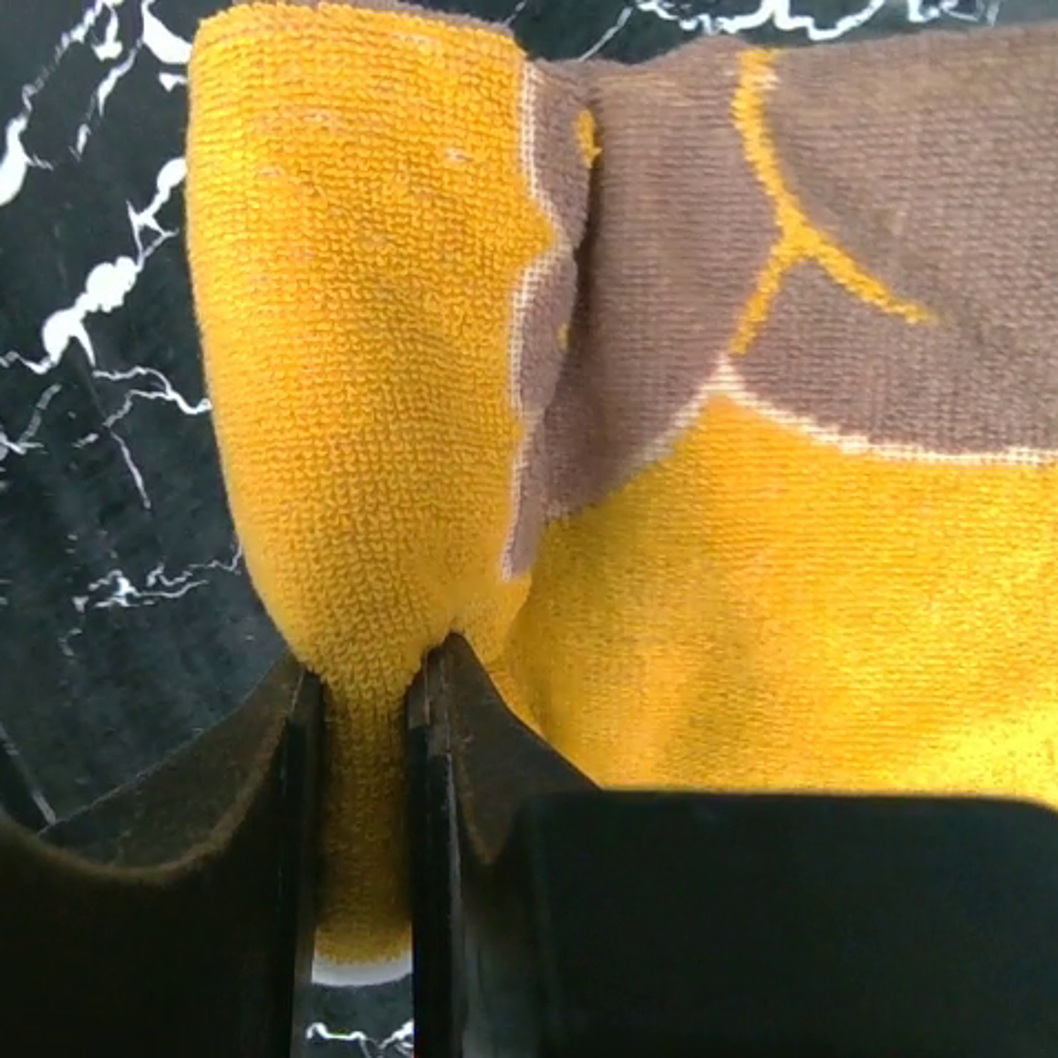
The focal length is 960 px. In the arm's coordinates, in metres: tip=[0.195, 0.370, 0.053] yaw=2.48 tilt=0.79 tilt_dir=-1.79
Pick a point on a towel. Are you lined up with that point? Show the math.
Towel: pixel (782, 377)
Spot straight below the gripper: (455, 601)
Error right in the image ≈ 0.056 m
Error up in the image ≈ 0.042 m
Image right, in the arm's axes = (cos(yaw), sin(yaw)) = (cos(2.48), sin(2.48)) = (-0.789, 0.614)
Image up, in the arm's axes = (-sin(yaw), cos(yaw)) = (-0.614, -0.789)
Move = error right × image right + error up × image up = 0.056 × (-0.789, 0.614) + 0.042 × (-0.614, -0.789) = (-0.070, 0.001) m
New position = tip + move = (0.195, 0.370) + (-0.070, 0.001) = (0.125, 0.371) m
Distance to move = √((-0.070)² + 0.001²) = 0.070 m
Lined up (within 0.02 m)? 0.070 ≥ 0.02, so no
